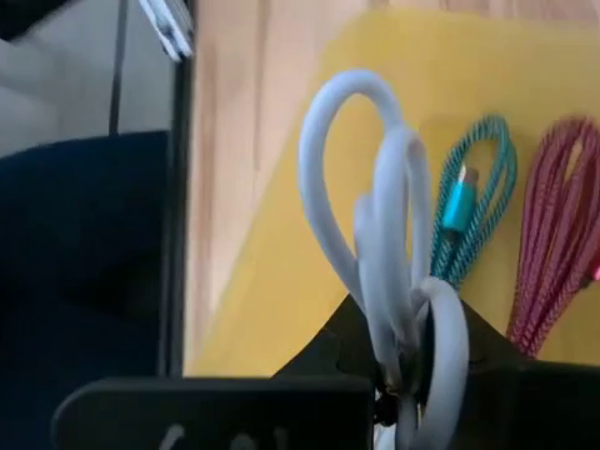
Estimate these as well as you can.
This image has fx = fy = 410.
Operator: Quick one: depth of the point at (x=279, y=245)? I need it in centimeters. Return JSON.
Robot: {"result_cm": 20.3}
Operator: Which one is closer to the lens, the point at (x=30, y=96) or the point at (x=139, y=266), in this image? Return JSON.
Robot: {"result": "point at (x=139, y=266)"}
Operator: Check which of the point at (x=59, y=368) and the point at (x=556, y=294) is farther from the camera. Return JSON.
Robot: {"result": "point at (x=59, y=368)"}
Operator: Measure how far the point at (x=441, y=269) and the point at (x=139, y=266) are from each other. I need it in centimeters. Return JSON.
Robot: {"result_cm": 44.6}
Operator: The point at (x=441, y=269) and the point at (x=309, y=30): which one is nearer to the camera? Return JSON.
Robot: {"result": "point at (x=441, y=269)"}
